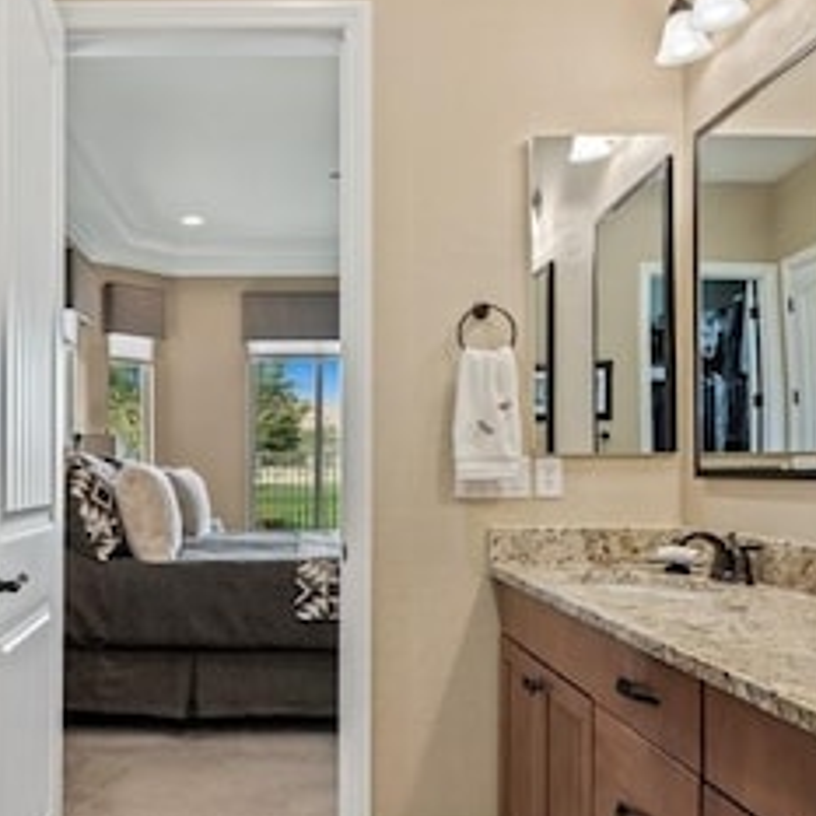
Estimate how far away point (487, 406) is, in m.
2.588
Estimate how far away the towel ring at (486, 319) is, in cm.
266.8
